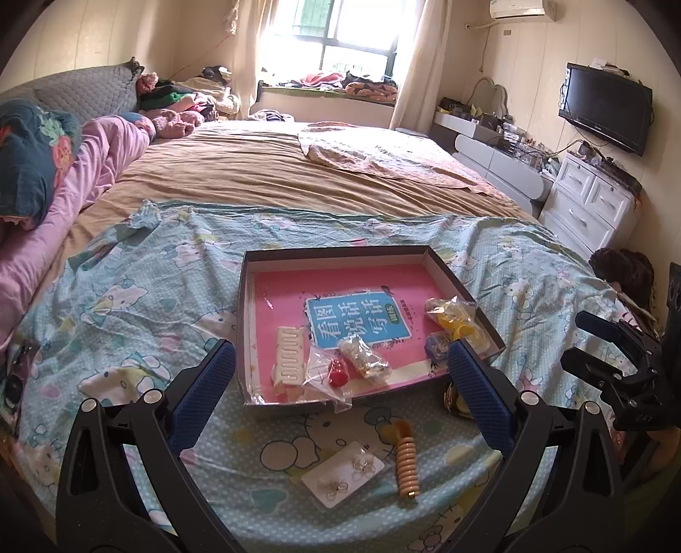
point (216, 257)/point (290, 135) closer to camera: Point (216, 257)
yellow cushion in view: NO
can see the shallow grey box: YES
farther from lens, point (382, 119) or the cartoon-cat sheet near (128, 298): Point (382, 119)
